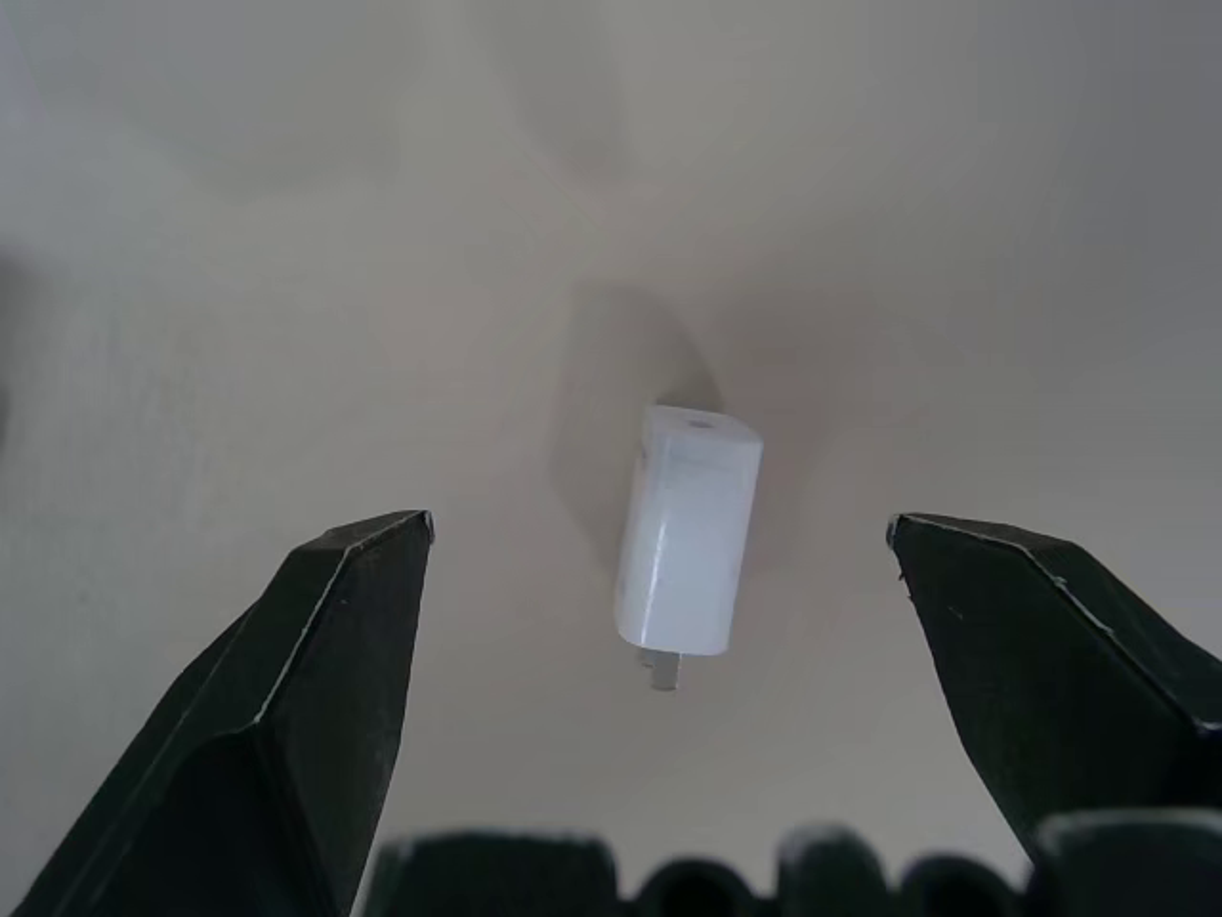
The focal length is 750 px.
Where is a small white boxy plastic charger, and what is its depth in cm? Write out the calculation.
Location: (697, 463)
Endpoints: (625, 540), (741, 560)
Apparent span = sqrt((741 - 625)^2 + (560 - 540)^2) = 118 px
Physical span ≈ 2.6 cm
Depth = focal length * physical span / apparent span = 750 * 2.6 / 118 = 16.5 cm
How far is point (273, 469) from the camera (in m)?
0.181
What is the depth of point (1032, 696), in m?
0.074
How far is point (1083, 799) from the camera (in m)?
0.067
